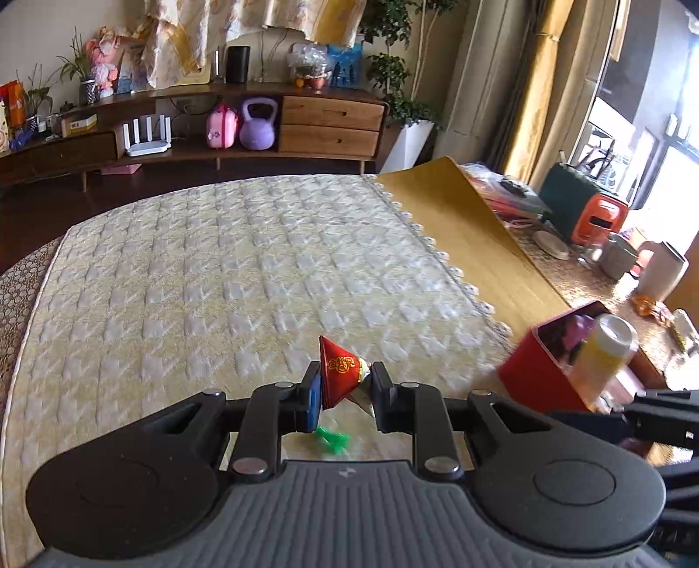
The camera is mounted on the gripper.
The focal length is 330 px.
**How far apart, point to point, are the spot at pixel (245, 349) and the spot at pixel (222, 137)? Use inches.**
56.5 inches.

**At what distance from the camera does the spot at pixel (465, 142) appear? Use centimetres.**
158.5 centimetres.

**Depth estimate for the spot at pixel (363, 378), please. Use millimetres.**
136 millimetres.

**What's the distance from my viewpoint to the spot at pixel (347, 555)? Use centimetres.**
3.9 centimetres.

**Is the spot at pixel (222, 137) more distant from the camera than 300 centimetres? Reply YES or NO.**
NO.

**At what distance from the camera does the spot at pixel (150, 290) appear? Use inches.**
11.9 inches.

